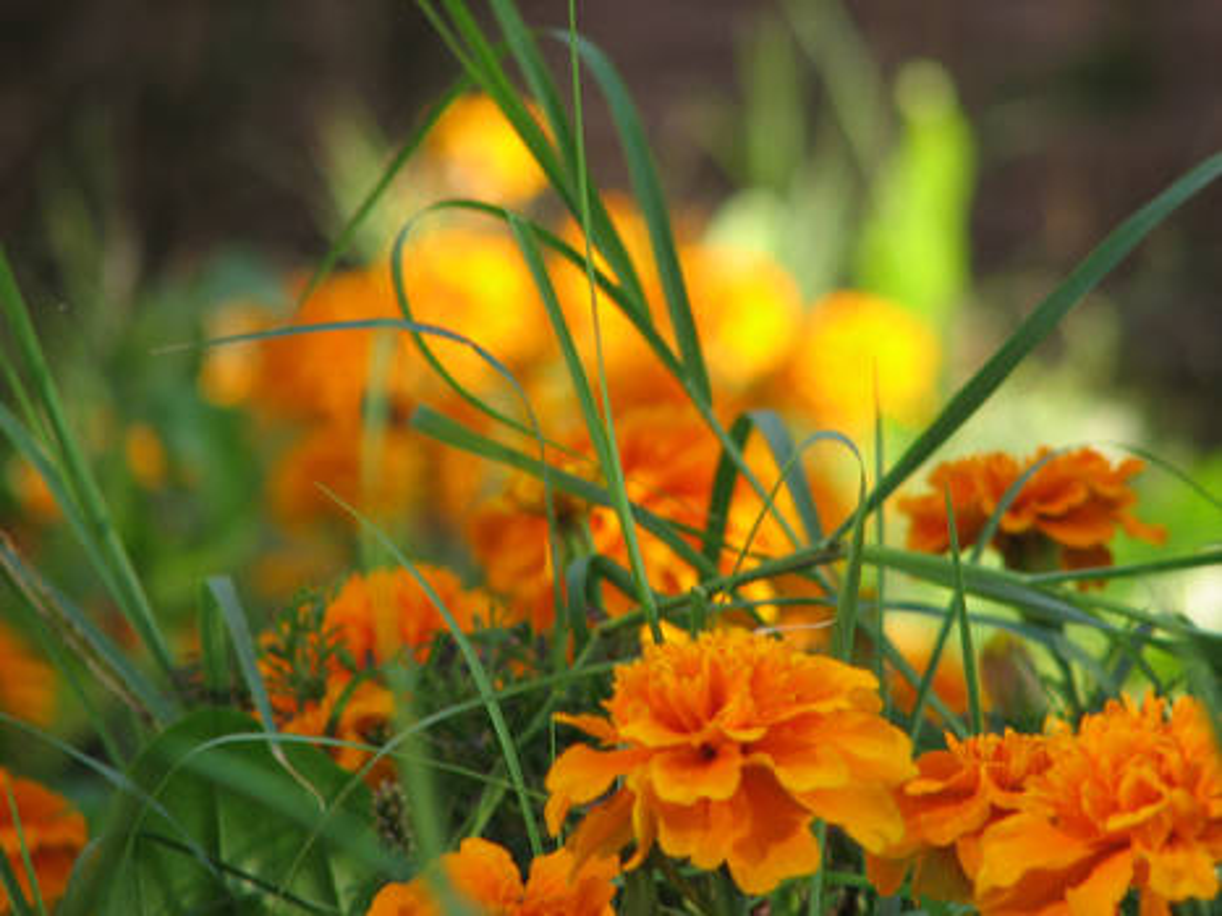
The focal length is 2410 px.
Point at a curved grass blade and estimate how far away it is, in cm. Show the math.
Location: (650, 213)
Endpoints: (590, 43), (710, 401)
Span in pixels = √((710 − 590)² + (401 − 43)²) = 378 px
Physical span ≈ 6.3 cm
Distance = focal length × physical span ÷ span in pixels = 2410 × 6.3 ÷ 378 = 40.2 cm
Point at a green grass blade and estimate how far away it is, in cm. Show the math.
Location: (595, 422)
Endpoints: (511, 218), (658, 637)
Span in pixels = √((658 − 511)² + (637 − 218)²) = 444 px
Physical span ≈ 6.3 cm
Distance = focal length × physical span ÷ span in pixels = 2410 × 6.3 ÷ 444 = 34.2 cm
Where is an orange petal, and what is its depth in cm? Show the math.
Location: (584, 778)
Endpoints: (545, 810), (634, 749)
Span in pixels = √((634 − 545)² + (810 − 749)²) = 108 px
Physical span ≈ 1.3 cm
Distance = focal length × physical span ÷ span in pixels = 2410 × 1.3 ÷ 108 = 29.0 cm
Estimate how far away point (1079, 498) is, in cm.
39.2
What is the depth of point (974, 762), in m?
0.31
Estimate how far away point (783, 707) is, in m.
0.30
